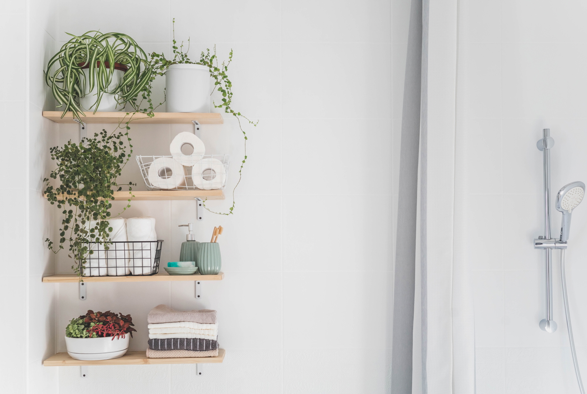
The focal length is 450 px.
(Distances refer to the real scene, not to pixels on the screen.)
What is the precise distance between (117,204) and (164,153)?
23cm

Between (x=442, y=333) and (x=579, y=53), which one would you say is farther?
(x=579, y=53)

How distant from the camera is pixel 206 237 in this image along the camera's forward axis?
149 cm

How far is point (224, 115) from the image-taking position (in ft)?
4.93

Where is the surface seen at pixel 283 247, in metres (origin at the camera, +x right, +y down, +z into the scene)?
(-0.04, 0.17, 1.49)

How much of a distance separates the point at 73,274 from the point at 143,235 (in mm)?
282

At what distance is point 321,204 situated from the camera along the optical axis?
4.93ft

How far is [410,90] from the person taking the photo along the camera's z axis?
52.2 inches

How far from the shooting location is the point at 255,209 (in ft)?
4.91

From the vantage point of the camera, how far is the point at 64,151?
1319 mm

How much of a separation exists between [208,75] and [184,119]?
6.2 inches

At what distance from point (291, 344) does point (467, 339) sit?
2.02 feet

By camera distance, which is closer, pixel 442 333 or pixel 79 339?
pixel 442 333

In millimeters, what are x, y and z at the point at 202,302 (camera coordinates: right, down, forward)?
(-301, 350, 1475)

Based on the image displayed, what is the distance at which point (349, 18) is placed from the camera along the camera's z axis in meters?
1.52

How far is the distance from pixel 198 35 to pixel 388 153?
757 mm

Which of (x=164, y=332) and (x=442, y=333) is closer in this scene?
(x=442, y=333)

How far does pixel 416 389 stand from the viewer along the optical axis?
1222 millimetres

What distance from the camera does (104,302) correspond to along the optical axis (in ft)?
4.81

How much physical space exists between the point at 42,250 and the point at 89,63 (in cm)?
58

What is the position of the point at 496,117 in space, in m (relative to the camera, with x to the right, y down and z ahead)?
(0.69, -0.27, 1.52)
